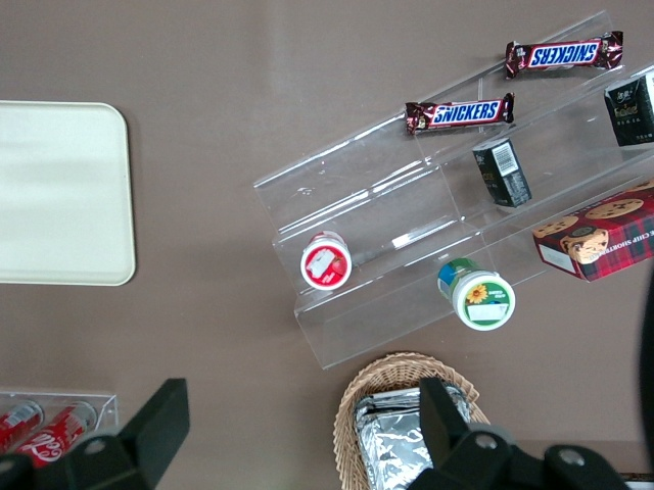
From the lens, the spot at pixel <271, 169> is about 56.4 centimeters away.
The image puts the spot at pixel <388, 264> at a depth of 57.9 centimeters.
The segment joining the spot at pixel <548, 249> and the spot at pixel <271, 169> has a length of 35.6 centimeters.
The distance between the lens and the spot at pixel <558, 244> is 38.8 centimeters.
From where the picture was taken, the spot at pixel <548, 249> is about 41.2 centimeters away.
Between the spot at pixel <150, 213> and the spot at pixel <388, 264>, the distance is 34.7 centimeters.
